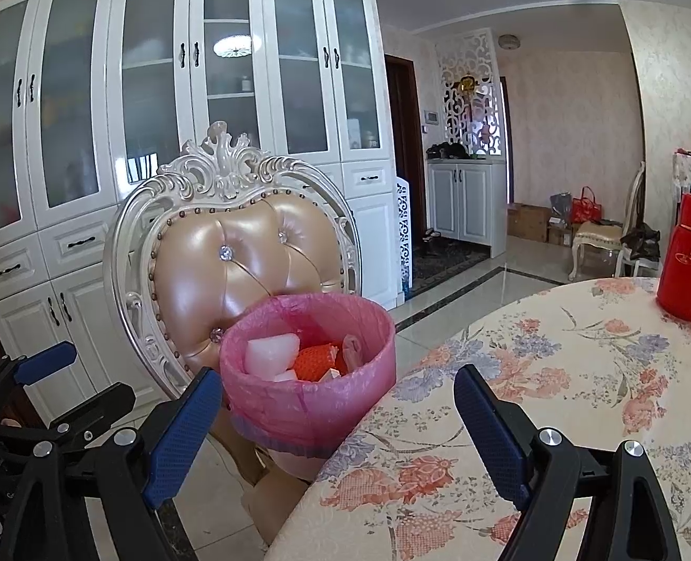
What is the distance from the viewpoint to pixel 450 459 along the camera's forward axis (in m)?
0.25

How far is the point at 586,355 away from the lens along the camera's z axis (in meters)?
0.35

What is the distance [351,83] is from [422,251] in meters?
1.98

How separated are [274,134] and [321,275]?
107.6cm

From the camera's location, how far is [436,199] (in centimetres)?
335.7

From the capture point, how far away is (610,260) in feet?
7.50

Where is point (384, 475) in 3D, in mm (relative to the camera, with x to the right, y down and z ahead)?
(35, 170, 246)

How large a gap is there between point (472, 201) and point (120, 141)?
298.9 centimetres

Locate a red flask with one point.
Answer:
(687, 259)

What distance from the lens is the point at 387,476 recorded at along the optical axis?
0.800 ft

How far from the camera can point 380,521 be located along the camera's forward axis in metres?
0.20

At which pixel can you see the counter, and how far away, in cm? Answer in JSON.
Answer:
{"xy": [581, 389], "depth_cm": 29.4}

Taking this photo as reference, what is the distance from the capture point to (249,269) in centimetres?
51.2

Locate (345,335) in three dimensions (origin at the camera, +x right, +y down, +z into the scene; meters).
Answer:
(0.001, 0.090, 0.524)

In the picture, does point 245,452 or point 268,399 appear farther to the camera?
point 245,452

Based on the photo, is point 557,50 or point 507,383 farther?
point 557,50

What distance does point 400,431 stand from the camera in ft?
0.97

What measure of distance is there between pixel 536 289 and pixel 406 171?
1.81 m

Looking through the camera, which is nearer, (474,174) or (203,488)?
(203,488)
